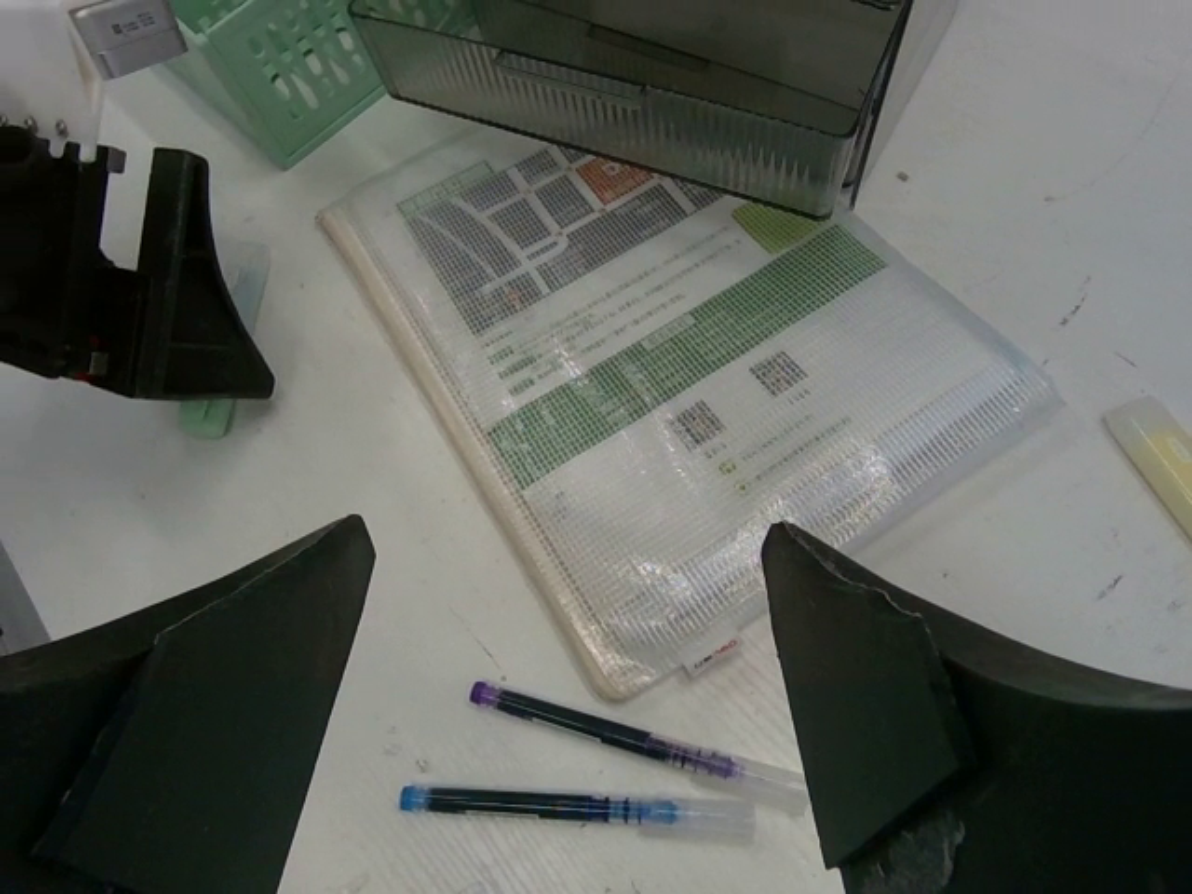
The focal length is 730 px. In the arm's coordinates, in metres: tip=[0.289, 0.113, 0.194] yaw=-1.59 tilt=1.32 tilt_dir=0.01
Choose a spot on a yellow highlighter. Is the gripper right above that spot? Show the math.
Yellow highlighter: at (1144, 429)
Going straight down, the gripper lands at: (621, 671)
Gap right in the picture: about 0.234 m
Gap up in the picture: about 0.102 m
Picture right, in the arm's axes = (cos(yaw), sin(yaw)) = (cos(-1.59), sin(-1.59)) = (-0.019, -1.000)
Picture up, in the arm's axes = (-sin(yaw), cos(yaw)) = (1.000, -0.019)
Move = gap right * picture right + gap up * picture up = 0.234 * (-0.019, -1.000) + 0.102 * (1.000, -0.019) = (0.098, -0.236) m
New position = tip + move = (0.289, 0.113) + (0.098, -0.236) = (0.387, -0.123) m
Distance to move = sqrt(0.098^2 + (-0.236)^2) = 0.256 m
Lined up (within 0.02 m)? 0.256 >= 0.02, so no
